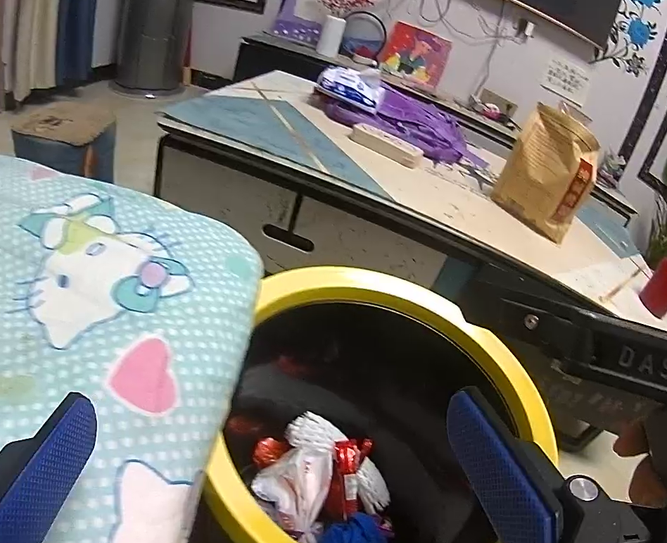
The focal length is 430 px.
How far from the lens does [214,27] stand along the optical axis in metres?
2.118

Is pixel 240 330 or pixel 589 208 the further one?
pixel 589 208

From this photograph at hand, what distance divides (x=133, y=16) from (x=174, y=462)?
2370 millimetres

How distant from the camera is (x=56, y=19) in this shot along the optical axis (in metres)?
1.399

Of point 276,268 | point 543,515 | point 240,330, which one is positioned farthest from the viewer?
point 276,268

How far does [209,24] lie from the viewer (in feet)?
6.933

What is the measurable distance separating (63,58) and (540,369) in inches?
87.29

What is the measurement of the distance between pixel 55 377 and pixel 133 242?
0.340 feet

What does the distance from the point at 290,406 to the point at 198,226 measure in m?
0.244

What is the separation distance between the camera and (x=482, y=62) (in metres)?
1.904

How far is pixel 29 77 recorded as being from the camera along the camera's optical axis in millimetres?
1460

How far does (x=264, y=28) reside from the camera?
2.081 m

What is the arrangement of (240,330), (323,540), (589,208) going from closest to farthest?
(240,330)
(323,540)
(589,208)

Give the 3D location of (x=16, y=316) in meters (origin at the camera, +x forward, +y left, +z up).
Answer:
(0.161, 0.145, -0.021)

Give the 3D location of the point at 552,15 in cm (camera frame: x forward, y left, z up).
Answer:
(161.8, -110.0, 120.5)

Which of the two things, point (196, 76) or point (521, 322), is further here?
point (196, 76)

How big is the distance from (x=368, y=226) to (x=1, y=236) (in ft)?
2.095

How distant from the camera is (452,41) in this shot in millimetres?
1895

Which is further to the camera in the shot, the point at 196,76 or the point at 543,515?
the point at 196,76

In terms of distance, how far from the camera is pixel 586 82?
178.0 cm

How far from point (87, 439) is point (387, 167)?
829mm

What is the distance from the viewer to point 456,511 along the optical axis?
339 mm

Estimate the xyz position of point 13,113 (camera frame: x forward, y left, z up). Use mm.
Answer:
(1531, 1473, 770)
